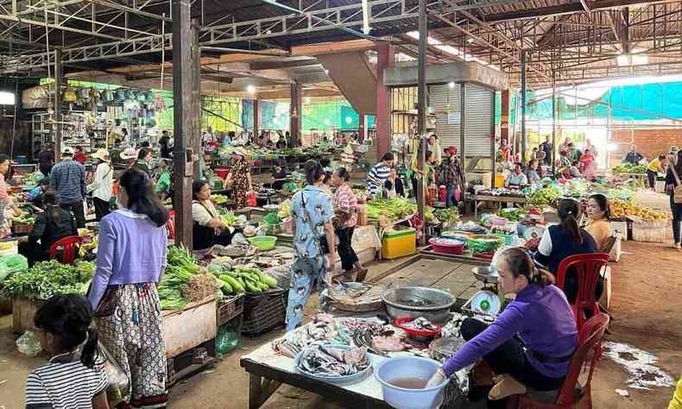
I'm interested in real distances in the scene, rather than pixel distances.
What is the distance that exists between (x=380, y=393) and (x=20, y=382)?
3139mm

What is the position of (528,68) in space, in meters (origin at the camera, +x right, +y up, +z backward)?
(7.43, 5.38, -20.56)

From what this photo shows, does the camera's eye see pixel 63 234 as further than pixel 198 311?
Yes

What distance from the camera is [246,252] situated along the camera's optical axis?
6668 millimetres

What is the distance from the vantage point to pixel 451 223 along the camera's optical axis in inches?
410

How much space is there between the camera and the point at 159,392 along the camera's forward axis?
3.45 m

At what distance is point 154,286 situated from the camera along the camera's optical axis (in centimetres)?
346

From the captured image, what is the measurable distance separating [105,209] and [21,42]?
776 centimetres

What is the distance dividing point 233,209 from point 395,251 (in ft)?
15.6

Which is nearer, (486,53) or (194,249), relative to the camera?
(194,249)

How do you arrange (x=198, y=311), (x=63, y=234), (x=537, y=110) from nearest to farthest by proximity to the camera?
(x=198, y=311)
(x=63, y=234)
(x=537, y=110)

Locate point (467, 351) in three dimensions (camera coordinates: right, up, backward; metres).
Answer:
(0.71, -0.83, -2.93)

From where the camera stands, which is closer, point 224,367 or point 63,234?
point 224,367

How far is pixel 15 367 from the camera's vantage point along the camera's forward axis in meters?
4.62

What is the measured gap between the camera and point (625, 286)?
734 centimetres

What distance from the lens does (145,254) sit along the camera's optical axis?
333 cm

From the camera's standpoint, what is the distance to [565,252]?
4.64 metres

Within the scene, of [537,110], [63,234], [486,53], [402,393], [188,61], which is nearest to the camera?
[402,393]

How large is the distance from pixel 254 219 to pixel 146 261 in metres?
7.57

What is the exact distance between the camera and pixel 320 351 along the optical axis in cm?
348

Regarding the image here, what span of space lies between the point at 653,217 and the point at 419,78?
577 cm

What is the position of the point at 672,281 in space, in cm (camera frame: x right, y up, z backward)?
(484, -113, -760)

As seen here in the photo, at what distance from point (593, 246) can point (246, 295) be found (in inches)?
130
